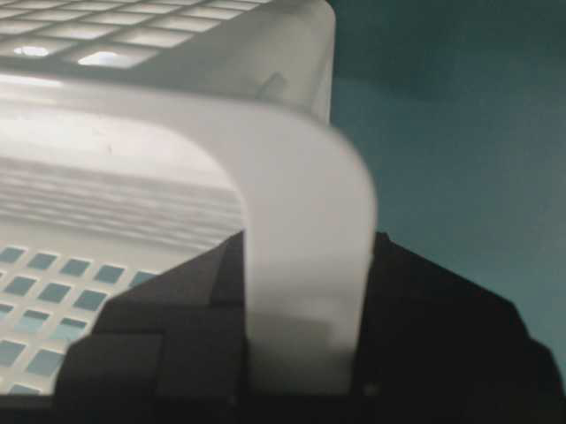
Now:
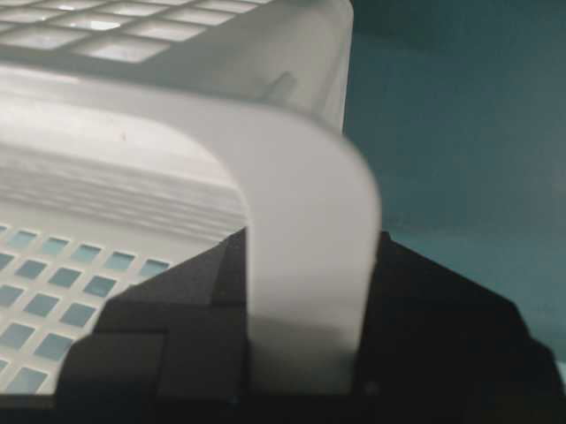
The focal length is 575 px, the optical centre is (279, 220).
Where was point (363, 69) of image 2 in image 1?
hidden
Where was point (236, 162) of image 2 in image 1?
moved
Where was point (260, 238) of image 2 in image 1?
moved
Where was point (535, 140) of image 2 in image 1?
[498, 219]
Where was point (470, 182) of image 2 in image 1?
[437, 259]
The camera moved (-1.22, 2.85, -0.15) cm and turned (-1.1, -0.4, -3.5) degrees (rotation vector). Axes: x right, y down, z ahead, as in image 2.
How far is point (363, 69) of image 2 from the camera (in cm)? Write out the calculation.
In image 1: hidden, so can't triangulate
Depth by eye ≈ 20.5 cm
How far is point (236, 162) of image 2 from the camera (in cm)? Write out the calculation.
In image 1: it moved, so can't triangulate
Depth by eye ≈ 7.8 cm
